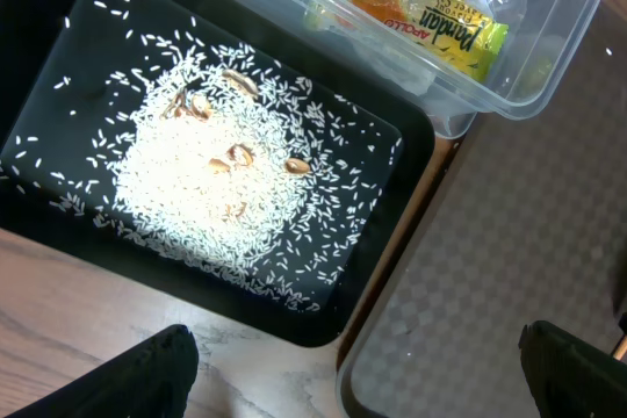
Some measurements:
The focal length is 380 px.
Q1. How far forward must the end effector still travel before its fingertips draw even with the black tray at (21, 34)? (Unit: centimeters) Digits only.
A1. 18.5

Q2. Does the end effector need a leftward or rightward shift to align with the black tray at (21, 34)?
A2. left

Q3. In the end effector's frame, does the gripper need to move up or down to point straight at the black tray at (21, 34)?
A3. up

